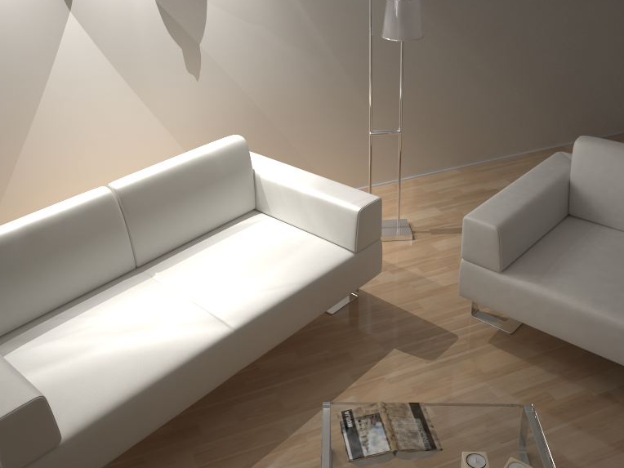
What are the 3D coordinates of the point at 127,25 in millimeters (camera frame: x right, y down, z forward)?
(-922, -1038, 3462)

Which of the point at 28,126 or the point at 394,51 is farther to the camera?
the point at 394,51

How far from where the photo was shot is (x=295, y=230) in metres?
3.25

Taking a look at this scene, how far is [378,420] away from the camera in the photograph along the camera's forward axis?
237 cm

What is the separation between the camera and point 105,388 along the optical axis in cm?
238

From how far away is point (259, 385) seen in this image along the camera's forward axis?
2.96 metres

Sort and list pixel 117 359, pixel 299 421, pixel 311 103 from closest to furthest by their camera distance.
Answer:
pixel 117 359, pixel 299 421, pixel 311 103

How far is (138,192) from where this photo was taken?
2944mm

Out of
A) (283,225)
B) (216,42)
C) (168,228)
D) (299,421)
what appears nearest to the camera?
(299,421)

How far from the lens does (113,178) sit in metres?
3.81

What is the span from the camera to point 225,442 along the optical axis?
271cm

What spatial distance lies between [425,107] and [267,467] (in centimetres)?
254

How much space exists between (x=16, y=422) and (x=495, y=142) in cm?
357

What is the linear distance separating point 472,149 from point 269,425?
2.60m

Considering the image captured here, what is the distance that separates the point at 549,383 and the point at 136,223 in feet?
5.80

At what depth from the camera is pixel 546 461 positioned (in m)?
2.28

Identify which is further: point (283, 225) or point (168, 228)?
point (283, 225)

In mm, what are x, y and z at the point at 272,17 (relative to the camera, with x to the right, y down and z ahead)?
(-212, -1162, 3738)

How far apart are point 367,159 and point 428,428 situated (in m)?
2.31

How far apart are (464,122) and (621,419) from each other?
7.48 feet

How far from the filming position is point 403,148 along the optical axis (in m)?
4.47

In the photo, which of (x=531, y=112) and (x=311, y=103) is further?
(x=531, y=112)

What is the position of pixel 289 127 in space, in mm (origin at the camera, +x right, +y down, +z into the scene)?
(-129, -612, 4085)
